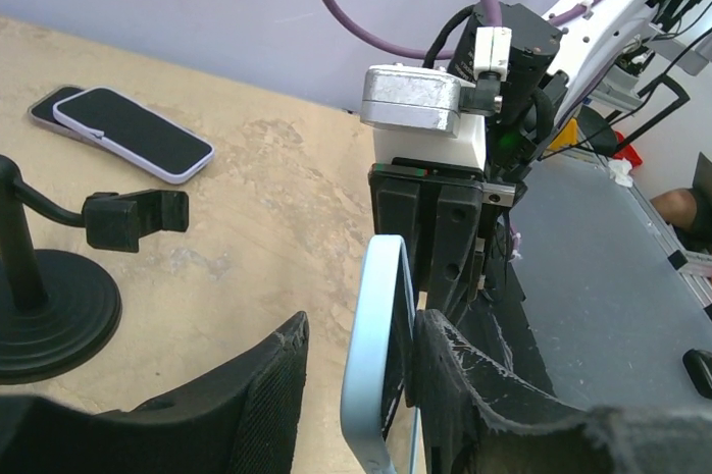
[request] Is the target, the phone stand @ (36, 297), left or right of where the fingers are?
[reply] Left.
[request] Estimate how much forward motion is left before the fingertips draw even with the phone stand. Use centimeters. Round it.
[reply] 10 centimeters.
